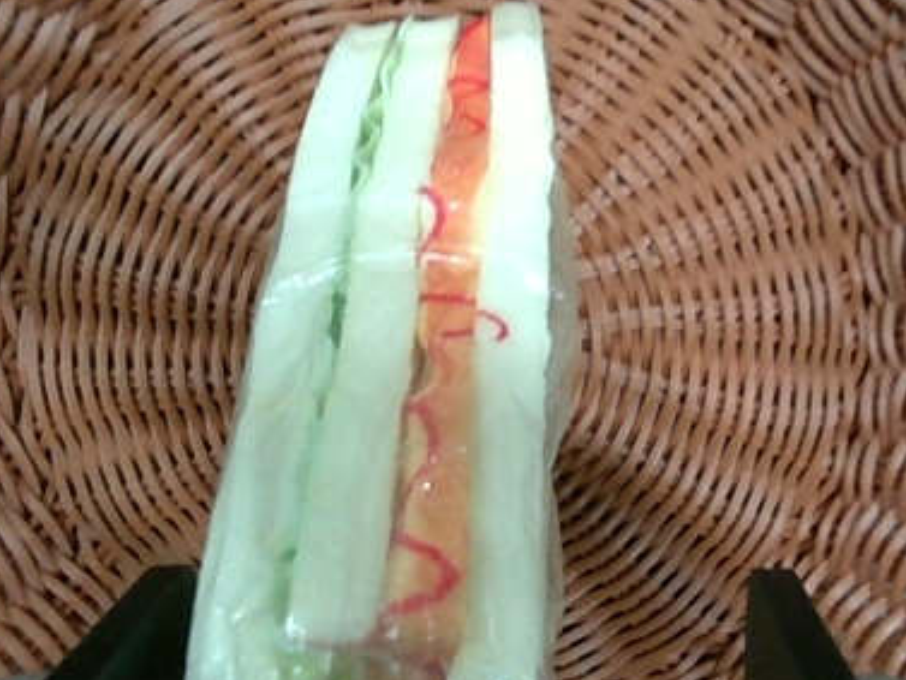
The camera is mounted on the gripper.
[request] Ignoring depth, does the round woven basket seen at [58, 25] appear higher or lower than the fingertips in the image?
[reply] higher
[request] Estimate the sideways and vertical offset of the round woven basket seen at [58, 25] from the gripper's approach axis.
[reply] 0.103 meters left / 0.103 meters up
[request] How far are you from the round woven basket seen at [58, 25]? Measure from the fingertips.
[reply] around 0.162 meters
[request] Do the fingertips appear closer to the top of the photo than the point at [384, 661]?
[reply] yes
